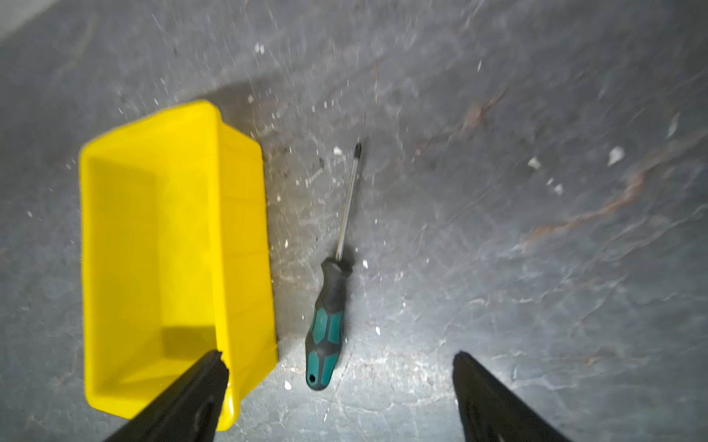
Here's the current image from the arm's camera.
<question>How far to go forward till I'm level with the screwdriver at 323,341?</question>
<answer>roughly 8.3 centimeters</answer>
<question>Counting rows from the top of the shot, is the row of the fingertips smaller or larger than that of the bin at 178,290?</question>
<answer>larger</answer>
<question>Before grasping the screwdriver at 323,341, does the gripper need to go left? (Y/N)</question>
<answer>Y</answer>
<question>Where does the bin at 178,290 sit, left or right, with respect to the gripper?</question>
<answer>left</answer>
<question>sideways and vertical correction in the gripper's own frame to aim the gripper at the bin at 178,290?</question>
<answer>left 20.3 centimeters, down 11.6 centimeters</answer>
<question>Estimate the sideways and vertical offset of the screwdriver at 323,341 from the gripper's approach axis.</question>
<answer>left 2.0 centimeters, down 9.2 centimeters</answer>
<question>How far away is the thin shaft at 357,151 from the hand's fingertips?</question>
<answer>roughly 17.1 centimeters</answer>
